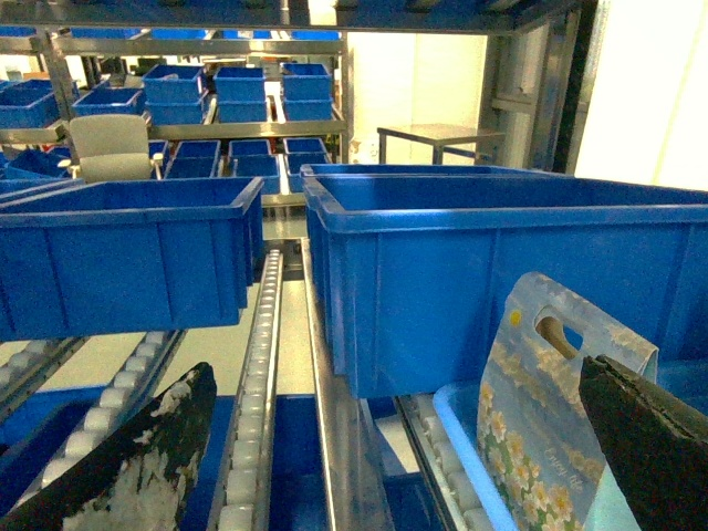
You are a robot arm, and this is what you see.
> Of right or left, which half of the picture lacks the flower bag seen at [542, 419]?
Left.
> Which of left or right would make the claim 'the conveyor rollers seen at [260, 365] isn't on the gripper's ___' a lie, judging by the camera view?
Left.
> With x increasing rightward, is the step dx from the flower bag seen at [542, 419] to the image centre positive?
No.
